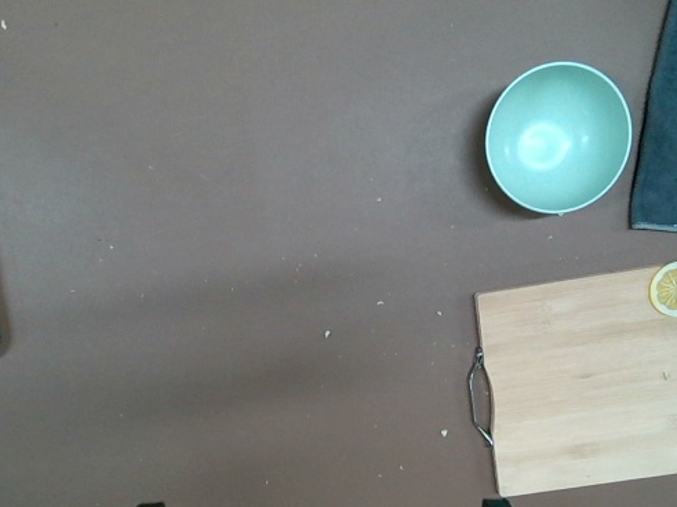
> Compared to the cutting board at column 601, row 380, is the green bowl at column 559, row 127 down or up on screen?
up
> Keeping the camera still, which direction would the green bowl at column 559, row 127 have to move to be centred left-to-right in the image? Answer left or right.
left
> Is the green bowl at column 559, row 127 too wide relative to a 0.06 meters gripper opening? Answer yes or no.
yes
